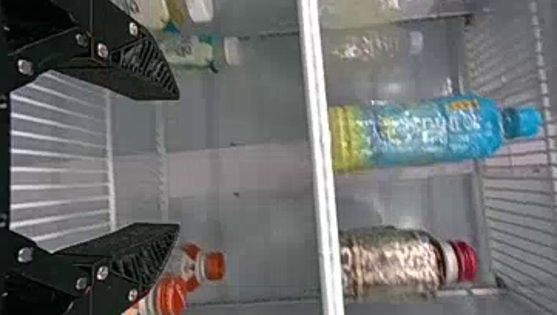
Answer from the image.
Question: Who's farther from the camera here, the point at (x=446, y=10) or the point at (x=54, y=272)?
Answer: The point at (x=446, y=10).

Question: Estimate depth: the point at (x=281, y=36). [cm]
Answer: 59.9 cm.

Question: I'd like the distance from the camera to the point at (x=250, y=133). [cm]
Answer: 61.9 cm.

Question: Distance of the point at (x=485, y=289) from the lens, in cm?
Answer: 53.1 cm.

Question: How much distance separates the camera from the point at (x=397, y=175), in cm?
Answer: 58.2 cm.

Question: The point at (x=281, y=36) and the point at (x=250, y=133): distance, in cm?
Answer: 18.3 cm.

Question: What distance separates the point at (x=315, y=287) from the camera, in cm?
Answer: 58.5 cm.

